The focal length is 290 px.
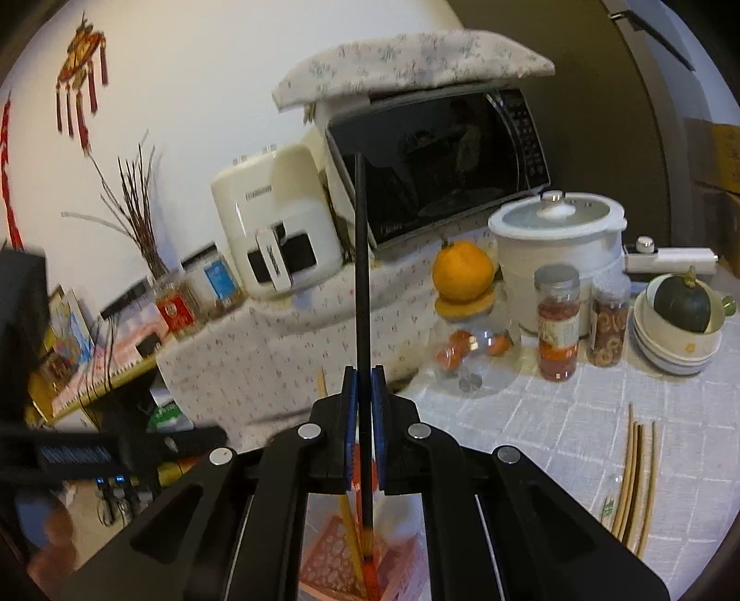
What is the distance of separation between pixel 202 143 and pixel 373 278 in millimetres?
650

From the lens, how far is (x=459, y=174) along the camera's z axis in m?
0.48

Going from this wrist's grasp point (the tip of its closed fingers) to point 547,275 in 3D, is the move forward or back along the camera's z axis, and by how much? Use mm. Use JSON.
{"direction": "forward", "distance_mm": 148}

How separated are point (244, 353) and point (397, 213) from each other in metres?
0.42

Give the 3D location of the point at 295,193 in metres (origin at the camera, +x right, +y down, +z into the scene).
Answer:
(-0.134, -0.218, 0.510)

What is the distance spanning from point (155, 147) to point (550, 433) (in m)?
1.11

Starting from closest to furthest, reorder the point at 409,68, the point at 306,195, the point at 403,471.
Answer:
1. the point at 403,471
2. the point at 409,68
3. the point at 306,195

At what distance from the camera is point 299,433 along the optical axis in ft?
0.25

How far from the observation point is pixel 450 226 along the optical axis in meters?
0.55

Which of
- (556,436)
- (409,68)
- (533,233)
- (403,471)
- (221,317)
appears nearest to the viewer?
(403,471)

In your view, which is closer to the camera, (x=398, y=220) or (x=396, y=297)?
(x=398, y=220)

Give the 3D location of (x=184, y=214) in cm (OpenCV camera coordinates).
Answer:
(-53.9, -27.2, 69.5)

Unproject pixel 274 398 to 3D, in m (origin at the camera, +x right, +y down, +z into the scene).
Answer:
(-0.206, 0.210, 0.599)

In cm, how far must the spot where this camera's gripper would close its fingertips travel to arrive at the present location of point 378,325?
47.3

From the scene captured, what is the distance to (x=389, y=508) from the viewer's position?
0.26 metres

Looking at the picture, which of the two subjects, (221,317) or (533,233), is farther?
(221,317)

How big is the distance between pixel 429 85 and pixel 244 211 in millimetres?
426

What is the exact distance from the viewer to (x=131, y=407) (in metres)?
0.63

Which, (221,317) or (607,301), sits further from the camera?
(221,317)

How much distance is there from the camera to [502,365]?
1.260 ft

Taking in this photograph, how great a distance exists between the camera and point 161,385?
0.66m

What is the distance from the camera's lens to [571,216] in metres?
0.33

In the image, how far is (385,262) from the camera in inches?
21.95

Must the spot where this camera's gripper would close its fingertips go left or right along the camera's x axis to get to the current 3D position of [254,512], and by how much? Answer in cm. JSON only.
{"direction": "left", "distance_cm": 2.6}

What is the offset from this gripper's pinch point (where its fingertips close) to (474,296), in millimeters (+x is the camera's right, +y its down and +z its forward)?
(130, -48, 194)

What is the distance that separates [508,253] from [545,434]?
0.25m

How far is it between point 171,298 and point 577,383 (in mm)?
751
